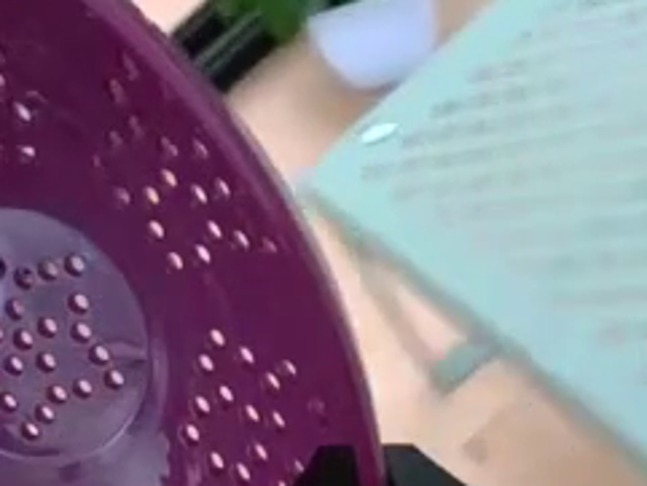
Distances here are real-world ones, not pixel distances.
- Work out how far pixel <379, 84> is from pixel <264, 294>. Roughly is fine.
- approx. 43cm
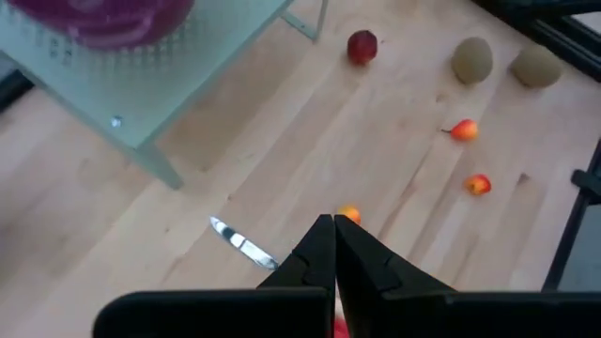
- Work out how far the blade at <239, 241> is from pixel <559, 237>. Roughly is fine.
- approx. 46cm
